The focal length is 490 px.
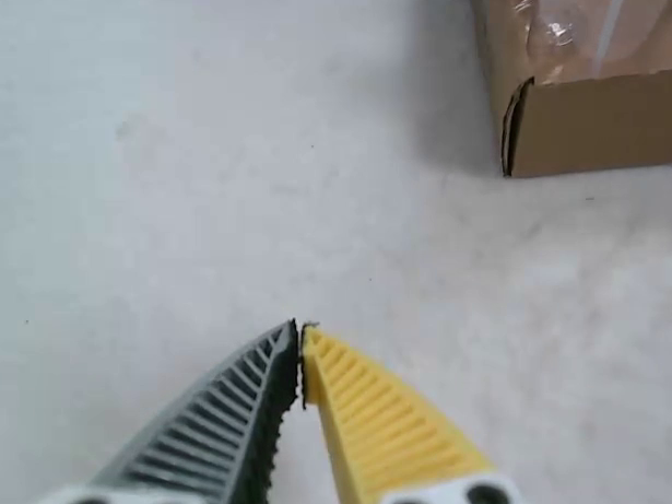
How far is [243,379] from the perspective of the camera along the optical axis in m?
0.10

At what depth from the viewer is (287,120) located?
10.10 inches

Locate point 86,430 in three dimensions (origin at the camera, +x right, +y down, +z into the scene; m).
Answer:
(-0.097, 0.069, 0.193)

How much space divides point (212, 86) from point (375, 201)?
130 mm

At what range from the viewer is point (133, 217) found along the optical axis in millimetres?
245

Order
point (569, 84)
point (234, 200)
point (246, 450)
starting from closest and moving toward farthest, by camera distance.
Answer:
point (246, 450) < point (569, 84) < point (234, 200)

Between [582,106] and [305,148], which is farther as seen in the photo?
[305,148]

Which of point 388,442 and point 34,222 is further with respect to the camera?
point 34,222

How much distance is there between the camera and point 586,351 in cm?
17.1

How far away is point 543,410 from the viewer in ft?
0.54

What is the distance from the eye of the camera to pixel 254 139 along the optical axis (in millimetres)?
255

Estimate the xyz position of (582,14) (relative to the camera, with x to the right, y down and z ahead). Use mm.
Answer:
(82, -79, 164)

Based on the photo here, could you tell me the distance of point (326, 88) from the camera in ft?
0.86

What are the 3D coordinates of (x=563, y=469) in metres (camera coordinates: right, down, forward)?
(0.071, 0.068, 0.155)

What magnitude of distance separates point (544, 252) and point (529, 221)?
0.049 feet

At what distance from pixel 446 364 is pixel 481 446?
29 mm

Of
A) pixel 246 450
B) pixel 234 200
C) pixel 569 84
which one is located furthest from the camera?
pixel 234 200

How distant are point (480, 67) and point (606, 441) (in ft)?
0.58

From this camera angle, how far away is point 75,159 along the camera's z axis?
0.909 ft

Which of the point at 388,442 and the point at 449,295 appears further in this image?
the point at 449,295

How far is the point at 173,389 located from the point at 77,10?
0.31m

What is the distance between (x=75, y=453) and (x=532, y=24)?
0.753 ft

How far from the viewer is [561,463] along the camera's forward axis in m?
0.16
